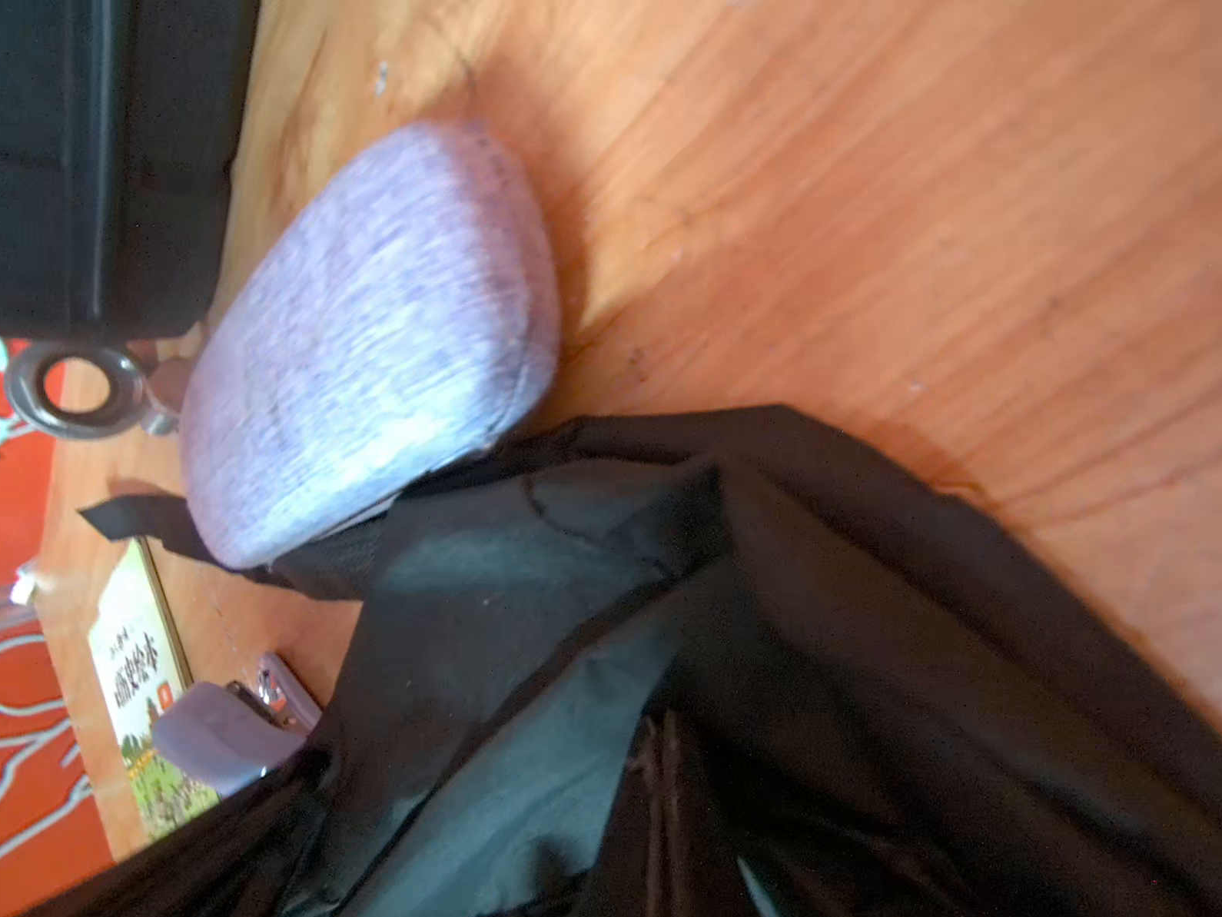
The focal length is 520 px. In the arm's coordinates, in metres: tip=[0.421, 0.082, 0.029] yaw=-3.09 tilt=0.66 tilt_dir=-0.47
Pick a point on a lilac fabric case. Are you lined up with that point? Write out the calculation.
Lilac fabric case: pixel (378, 357)
Going straight down, the gripper lands at: (701, 699)
Offset right in the image: about -0.049 m
Offset up in the image: about 0.066 m
Image right, in the arm's axes = (cos(yaw), sin(yaw)) = (cos(-3.09), sin(-3.09)) = (-0.999, -0.052)
Image up, in the arm's axes = (-sin(yaw), cos(yaw)) = (0.052, -0.999)
Move = offset right * image right + offset up * image up = -0.049 * (-0.999, -0.052) + 0.066 * (0.052, -0.999) = (0.052, -0.063) m
Target = tip + move = (0.421, 0.082) + (0.052, -0.063) = (0.473, 0.019) m
Length of the move = sqrt(0.052^2 + (-0.063)^2) = 0.082 m
Lined up (within 0.02 m)? 0.082 >= 0.02, so no
